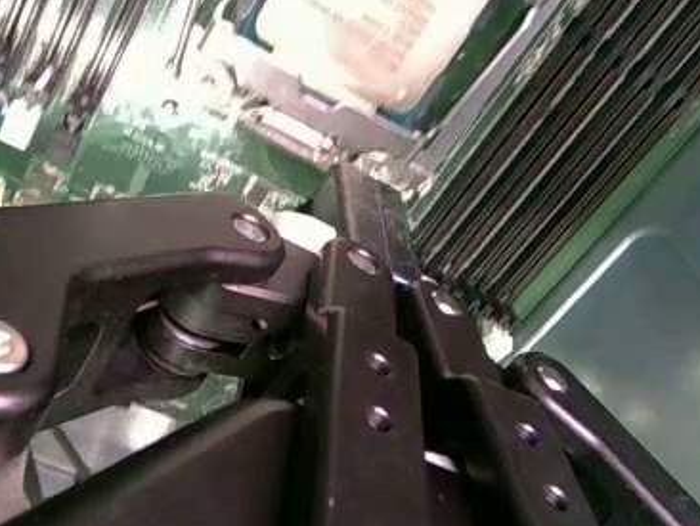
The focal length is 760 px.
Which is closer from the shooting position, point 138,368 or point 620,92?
point 138,368

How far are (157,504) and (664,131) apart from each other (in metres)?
0.171

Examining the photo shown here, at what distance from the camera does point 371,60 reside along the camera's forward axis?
0.176 m

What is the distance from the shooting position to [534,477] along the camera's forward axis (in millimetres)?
90

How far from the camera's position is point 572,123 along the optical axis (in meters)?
0.195

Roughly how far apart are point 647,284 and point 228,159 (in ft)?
0.364

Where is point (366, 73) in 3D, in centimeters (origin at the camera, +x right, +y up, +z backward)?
(0.4, 4.4, -17.8)

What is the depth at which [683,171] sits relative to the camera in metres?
0.202

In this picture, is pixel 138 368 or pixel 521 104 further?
pixel 521 104

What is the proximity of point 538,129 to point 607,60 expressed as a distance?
0.023 metres

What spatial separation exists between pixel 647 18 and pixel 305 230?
0.338 ft

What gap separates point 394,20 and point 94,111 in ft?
0.248

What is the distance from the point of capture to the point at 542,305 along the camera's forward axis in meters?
0.226

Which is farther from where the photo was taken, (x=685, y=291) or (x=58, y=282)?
(x=685, y=291)

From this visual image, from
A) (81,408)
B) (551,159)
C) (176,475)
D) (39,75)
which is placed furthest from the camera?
(551,159)

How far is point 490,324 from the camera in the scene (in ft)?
0.700

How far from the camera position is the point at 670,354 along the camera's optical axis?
0.181 meters

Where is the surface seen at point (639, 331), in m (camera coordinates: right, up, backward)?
(0.071, -0.017, -0.192)

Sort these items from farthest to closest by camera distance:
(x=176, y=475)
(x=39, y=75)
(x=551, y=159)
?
1. (x=551, y=159)
2. (x=39, y=75)
3. (x=176, y=475)

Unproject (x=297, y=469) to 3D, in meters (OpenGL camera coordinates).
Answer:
(-0.006, -0.022, -0.079)

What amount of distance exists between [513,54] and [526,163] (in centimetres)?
2.9

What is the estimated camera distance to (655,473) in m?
0.114

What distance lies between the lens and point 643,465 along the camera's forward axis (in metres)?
0.115
